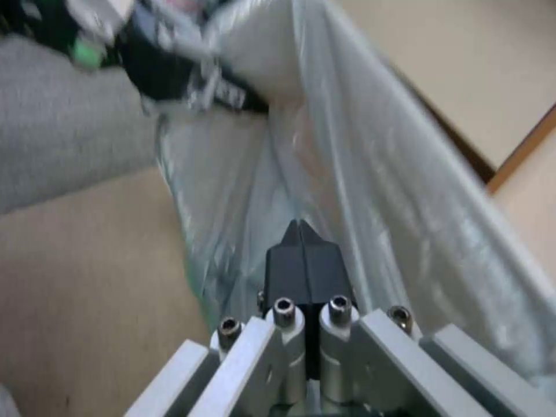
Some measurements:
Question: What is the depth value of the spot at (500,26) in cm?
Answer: From the viewpoint of this photo, the spot at (500,26) is 33.0 centimetres away.

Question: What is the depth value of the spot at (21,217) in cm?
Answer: From the viewpoint of this photo, the spot at (21,217) is 45.2 centimetres away.

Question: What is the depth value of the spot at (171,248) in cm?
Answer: From the viewpoint of this photo, the spot at (171,248) is 49.7 centimetres away.

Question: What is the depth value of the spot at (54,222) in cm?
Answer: From the viewpoint of this photo, the spot at (54,222) is 46.1 centimetres away.

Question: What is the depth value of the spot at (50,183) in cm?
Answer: From the viewpoint of this photo, the spot at (50,183) is 49.2 centimetres away.

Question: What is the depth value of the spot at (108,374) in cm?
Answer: From the viewpoint of this photo, the spot at (108,374) is 38.3 centimetres away.

